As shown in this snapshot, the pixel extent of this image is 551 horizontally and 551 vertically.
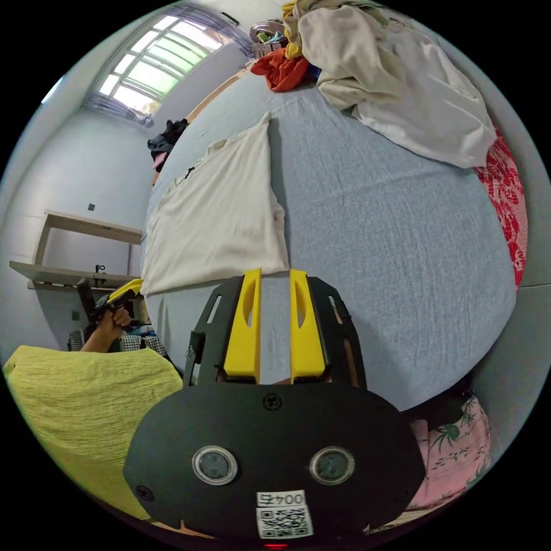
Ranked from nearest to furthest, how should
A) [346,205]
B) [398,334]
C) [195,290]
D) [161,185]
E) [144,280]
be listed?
[398,334]
[346,205]
[195,290]
[144,280]
[161,185]

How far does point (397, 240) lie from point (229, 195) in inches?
14.50

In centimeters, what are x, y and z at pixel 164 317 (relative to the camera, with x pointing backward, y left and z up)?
(-52.1, 41.9, -15.5)

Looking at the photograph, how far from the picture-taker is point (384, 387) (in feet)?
0.572

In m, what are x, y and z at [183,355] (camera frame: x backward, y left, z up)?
(-0.444, 0.302, -0.258)

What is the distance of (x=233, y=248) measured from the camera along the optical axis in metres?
0.329

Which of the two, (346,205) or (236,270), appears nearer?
(346,205)

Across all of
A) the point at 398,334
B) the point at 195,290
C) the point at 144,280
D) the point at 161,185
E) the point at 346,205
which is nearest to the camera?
the point at 398,334

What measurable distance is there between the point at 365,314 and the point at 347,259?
8.6 centimetres

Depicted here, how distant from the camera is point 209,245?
15.15 inches

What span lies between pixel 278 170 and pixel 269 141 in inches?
4.97

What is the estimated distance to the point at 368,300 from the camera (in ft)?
0.686

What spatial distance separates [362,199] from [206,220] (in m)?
0.376

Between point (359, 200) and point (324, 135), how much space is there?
183mm

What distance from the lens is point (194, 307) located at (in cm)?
41.8

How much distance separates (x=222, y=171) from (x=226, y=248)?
0.251 meters

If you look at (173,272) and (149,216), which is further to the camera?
(149,216)

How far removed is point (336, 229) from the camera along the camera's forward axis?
243 mm

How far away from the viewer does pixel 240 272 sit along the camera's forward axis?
12.45 inches

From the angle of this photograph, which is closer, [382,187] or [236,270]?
[382,187]

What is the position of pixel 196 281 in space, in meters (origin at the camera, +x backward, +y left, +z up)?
(-0.399, 0.206, -0.016)

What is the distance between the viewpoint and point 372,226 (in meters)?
0.214

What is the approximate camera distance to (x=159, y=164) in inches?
71.59
